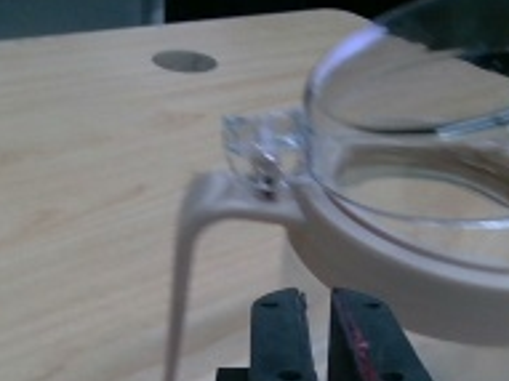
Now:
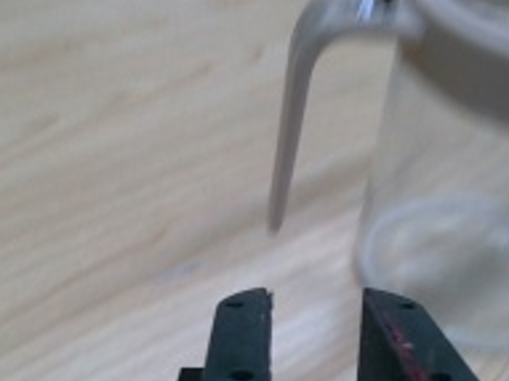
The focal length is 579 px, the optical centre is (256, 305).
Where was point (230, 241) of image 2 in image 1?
[129, 380]
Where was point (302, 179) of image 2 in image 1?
[215, 314]
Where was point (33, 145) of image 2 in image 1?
out of view
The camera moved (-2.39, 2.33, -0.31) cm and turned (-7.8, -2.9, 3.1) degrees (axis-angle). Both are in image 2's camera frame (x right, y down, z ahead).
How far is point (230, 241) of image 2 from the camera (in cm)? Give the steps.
Match in image 1: (129, 380)
Lens distortion: small
Without the rotation = (129, 380) rotated by (7.8, 2.9, -3.1) degrees = (162, 306)
Shift in x = 162 - 230 = -68 px
Pixels from centre = 162 - 256 = -94 px
Depth = (focal length · move right - pixels from centre · move ahead) / shift = (579 · (-2.39) - (-94) · (-0.31)) / (-68) = (-1383.81 - 29.14) / (-68) = -1412.95 / (-68) = 20.8 cm
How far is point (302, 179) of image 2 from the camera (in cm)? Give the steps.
Match in image 1: (215, 314)
Lens distortion: small
Without the rotation = (215, 314) rotated by (7.8, 2.9, -3.1) degrees = (243, 236)
Shift in x = 243 - 302 = -59 px
Pixels from centre = 243 - 256 = -13 px
Depth = (focal length · move right - pixels from centre · move ahead) / shift = (579 · (-2.39) - (-13) · (-0.31)) / (-59) = (-1383.81 - 4.03) / (-59) = -1387.84 / (-59) = 23.5 cm
